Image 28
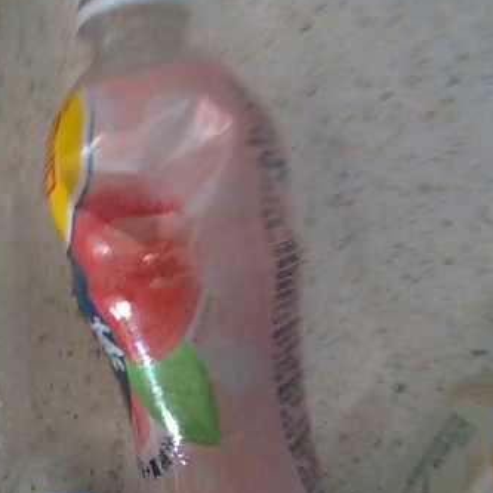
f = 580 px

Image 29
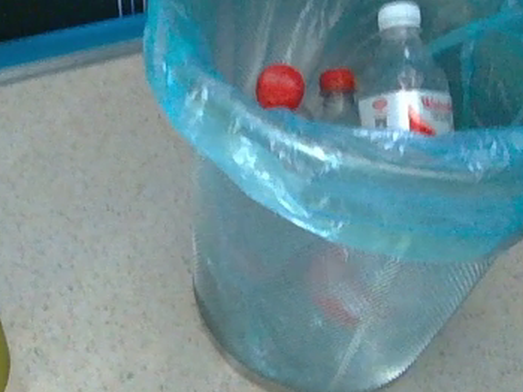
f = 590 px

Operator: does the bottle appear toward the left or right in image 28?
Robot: left
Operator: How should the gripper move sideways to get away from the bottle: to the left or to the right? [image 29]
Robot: left
